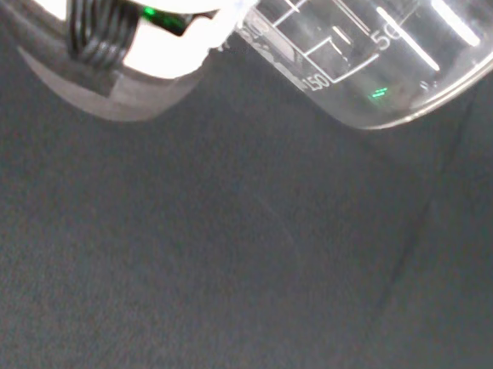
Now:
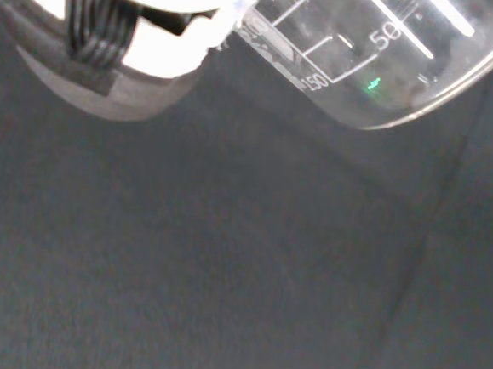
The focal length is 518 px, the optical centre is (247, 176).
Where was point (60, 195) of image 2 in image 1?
[65, 171]
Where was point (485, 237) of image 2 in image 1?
[485, 202]
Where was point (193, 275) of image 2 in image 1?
[201, 247]
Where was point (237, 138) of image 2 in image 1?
[243, 108]
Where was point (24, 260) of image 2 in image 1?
[31, 237]
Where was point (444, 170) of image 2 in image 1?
[448, 136]
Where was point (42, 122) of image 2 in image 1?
[43, 94]
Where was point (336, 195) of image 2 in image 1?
[342, 164]
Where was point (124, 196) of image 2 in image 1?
[130, 170]
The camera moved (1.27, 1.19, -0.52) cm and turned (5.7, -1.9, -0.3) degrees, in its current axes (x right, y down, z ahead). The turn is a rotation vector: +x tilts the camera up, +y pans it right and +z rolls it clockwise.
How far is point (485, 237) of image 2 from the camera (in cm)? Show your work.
Match in image 1: (485, 202)
Lens distortion: small
With the camera's turn undone = (485, 202) rotated by (-5.7, 1.9, 0.3) degrees = (508, 256)
Parallax in x = 508 − 485 = 23 px
Pixels from centre = 508 − 247 = 261 px
Depth = (focal length × move right − pixels from centre × move ahead) ÷ parallax = (518 × 1.27 − 261 × (-0.52)) ÷ 23 = (657.86 − (-135.72)) ÷ 23 = 793.58 ÷ 23 = 34.5 cm
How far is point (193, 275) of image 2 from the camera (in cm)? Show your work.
Match in image 1: (201, 247)
Lens distortion: small
With the camera's turn undone = (201, 247) rotated by (-5.7, 1.9, 0.3) degrees = (217, 300)
Parallax in y = 300 − 275 = 25 px
Pixels from centre = 300 − 176 = 124 px
Depth = (focal length × move down − pixels from centre × move ahead) ÷ parallax = (518 × 1.19 − 124 × (-0.52)) ÷ 25 = (616.42 − (-64.48)) ÷ 25 = 680.9 ÷ 25 = 27.2 cm
